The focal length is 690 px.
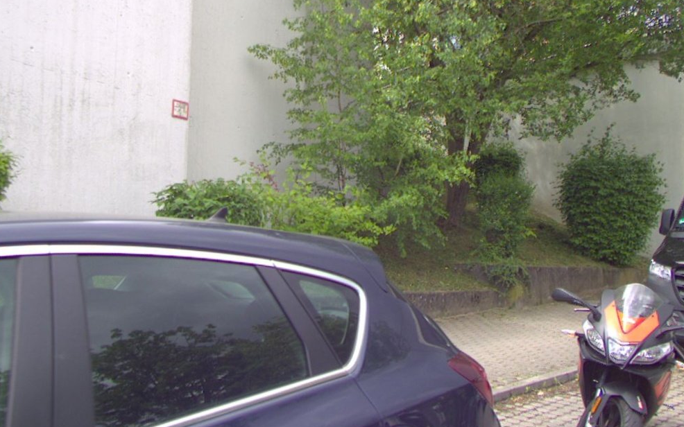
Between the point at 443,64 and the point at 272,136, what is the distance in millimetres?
2973

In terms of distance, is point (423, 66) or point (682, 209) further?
point (423, 66)

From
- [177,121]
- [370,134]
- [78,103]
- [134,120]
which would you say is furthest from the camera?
[370,134]

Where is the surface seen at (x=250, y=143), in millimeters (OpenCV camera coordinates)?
(-1512, -1093, 11071)

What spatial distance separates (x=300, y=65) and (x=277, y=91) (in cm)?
163

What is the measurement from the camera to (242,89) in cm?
1096

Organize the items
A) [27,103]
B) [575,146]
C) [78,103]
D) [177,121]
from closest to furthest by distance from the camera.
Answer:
1. [27,103]
2. [78,103]
3. [177,121]
4. [575,146]

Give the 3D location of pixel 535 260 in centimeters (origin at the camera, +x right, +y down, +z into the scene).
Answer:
(324, 78, 1226)

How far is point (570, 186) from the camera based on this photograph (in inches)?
613

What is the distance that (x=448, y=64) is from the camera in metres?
11.1

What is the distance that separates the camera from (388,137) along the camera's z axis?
10459 millimetres

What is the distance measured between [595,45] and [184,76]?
7705 millimetres

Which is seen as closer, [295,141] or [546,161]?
[295,141]

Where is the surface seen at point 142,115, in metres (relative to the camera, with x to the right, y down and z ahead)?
(-2.34, -1.11, 7.83)

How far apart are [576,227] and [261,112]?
784 cm

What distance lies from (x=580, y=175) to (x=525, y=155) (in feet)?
6.06

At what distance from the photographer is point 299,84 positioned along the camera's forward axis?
1210 cm

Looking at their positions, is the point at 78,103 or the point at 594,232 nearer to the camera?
the point at 78,103

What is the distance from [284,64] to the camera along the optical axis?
10846mm

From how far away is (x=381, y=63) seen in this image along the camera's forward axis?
31.4 feet

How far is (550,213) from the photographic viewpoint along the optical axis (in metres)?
18.6

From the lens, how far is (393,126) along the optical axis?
10230mm

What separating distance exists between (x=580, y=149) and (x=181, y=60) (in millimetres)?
13060
